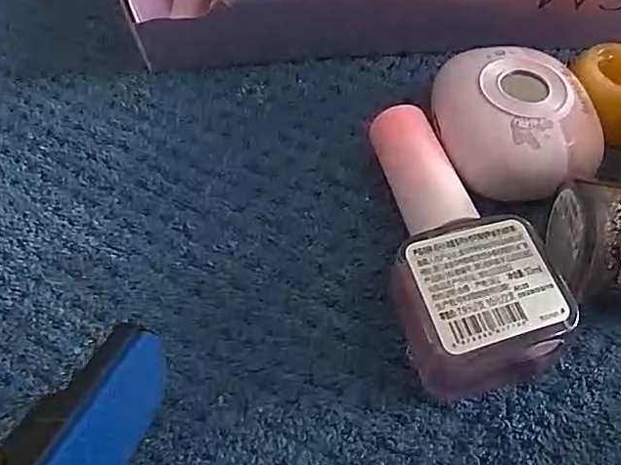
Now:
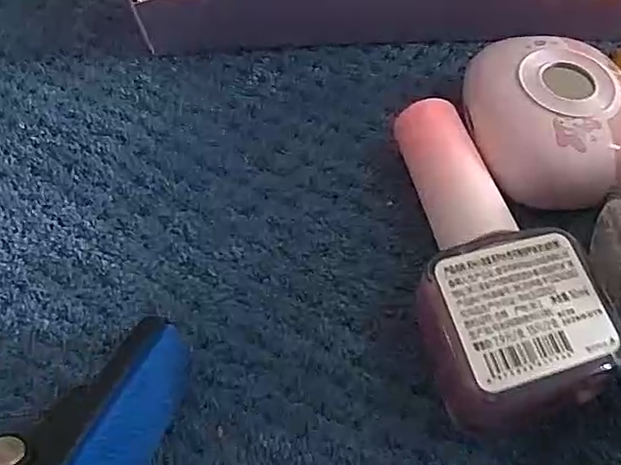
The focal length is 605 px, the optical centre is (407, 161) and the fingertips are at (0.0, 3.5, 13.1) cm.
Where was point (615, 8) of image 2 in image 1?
[571, 19]
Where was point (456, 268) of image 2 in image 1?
[424, 250]
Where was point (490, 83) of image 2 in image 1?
[455, 90]
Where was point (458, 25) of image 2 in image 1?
[427, 39]
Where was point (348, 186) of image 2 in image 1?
[330, 184]
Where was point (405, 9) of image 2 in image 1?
[378, 25]
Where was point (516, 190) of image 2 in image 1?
[479, 183]
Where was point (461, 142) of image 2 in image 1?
[428, 142]
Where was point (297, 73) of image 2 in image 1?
[282, 85]
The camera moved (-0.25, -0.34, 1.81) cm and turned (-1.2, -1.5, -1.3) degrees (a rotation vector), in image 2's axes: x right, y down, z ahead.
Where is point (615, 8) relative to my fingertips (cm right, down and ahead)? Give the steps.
Same point in image 1: (571, 19)
Lens distortion: too large to triangulate
Depth ~ 17.7 cm
Right of the camera ~ 6.5 cm
Down from the camera ~ -4.8 cm
From the fingertips = (right, down, depth) - fingertips = (6.5, -4.8, 17.7) - (0.0, 3.5, 13.1) = (6.5, -8.3, 4.6) cm
Between the fingers? no
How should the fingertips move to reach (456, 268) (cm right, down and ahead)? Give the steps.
Same point in image 1: (424, 250)
Lens distortion: small
Without the rotation = (424, 250) rotated by (1.2, 1.5, 1.3) degrees = (438, 238)
Disparity in y = 238 - 268 = -30 px
Pixels from centre = 238 - 161 = 77 px
Depth = (focal length * move down - pixels from centre * move ahead) / disparity = (605 * (-0.34) - 77 * 1.81) / (-30) = (-205.7 - 139.37) / (-30) = -345.07 / (-30) = 11.5 cm
Right of the camera = (x - centre x) * depth / focal length = (456 - 407) * 11.5 / 605 = 0.9 cm
Down from the camera = (y - centre y) * depth / focal length = (268 - 161) * 11.5 / 605 = 2.0 cm
From the fingertips = (right, down, depth) - fingertips = (0.9, 2.0, 11.5) - (0.0, 3.5, 13.1) = (0.9, -1.5, -1.6) cm
Between the fingers? maybe
